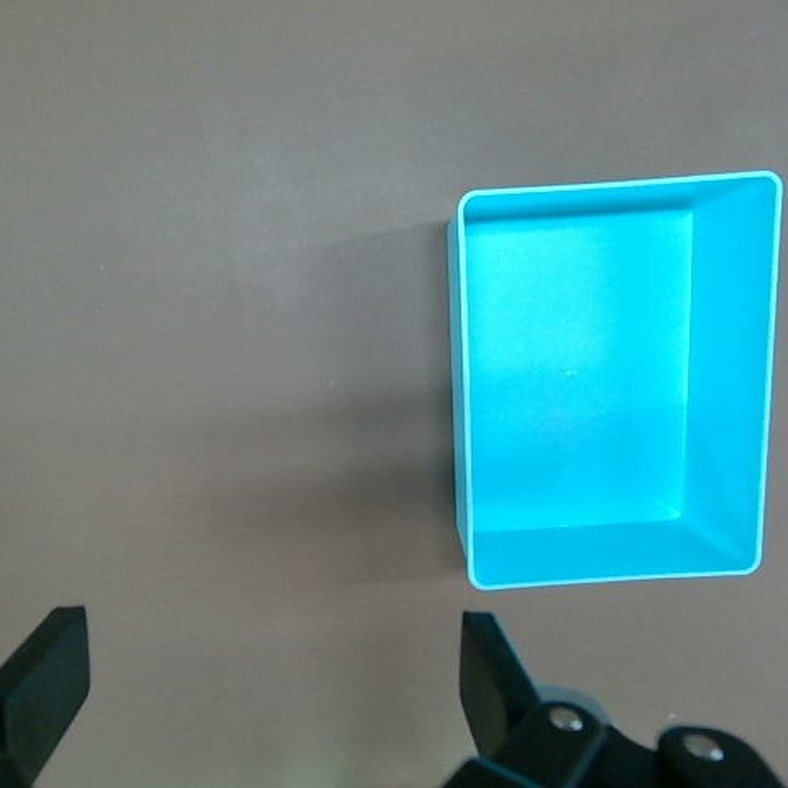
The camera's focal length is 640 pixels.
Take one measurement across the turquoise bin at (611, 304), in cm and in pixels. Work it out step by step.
Actual span ≈ 31.1 cm
Edge pixels: (613, 182), (626, 579)
Apparent span = √((626 − 613)² + (579 − 182)²) = 397 px
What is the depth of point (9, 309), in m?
0.59
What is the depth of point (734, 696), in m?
0.63
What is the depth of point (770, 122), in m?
0.54
